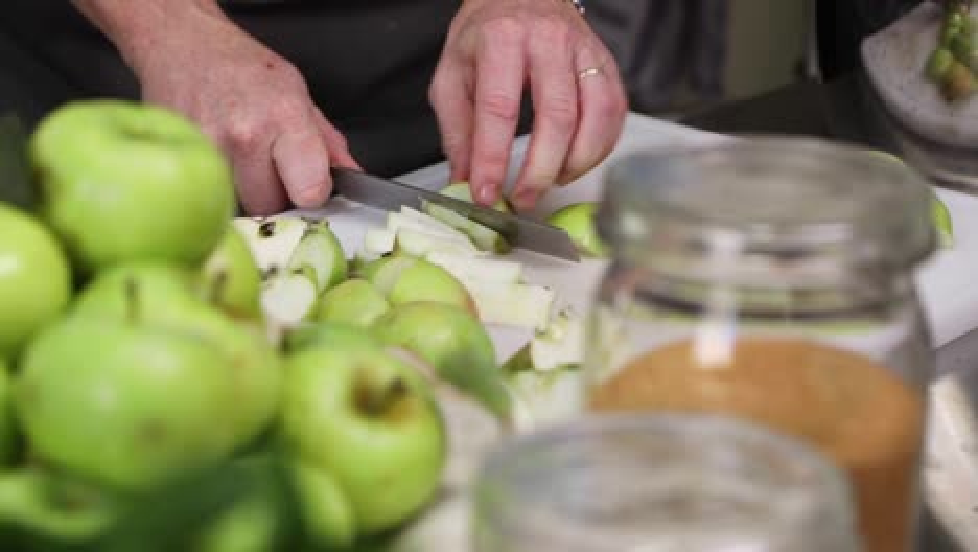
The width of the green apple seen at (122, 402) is 7 centimetres.
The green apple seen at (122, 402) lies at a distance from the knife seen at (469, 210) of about 48 centimetres.
